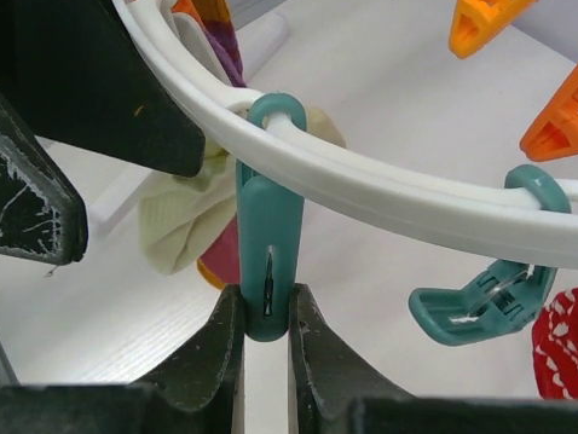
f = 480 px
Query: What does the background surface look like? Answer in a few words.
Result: A plain, pale grey-white surface
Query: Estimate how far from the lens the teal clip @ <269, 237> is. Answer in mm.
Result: around 112 mm
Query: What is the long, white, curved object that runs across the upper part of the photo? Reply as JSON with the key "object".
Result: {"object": "curved plastic rail of a hanger"}
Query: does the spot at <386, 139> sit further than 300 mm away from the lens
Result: yes
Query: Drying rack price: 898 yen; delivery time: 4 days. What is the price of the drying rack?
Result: The drying rack costs 898 yen.
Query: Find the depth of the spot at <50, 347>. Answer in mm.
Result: around 457 mm
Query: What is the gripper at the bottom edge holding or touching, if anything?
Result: Its dark fingertips are at the lower end of a teal plastic clip.
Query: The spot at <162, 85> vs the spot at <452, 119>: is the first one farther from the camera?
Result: no
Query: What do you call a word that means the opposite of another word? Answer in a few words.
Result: An antonym
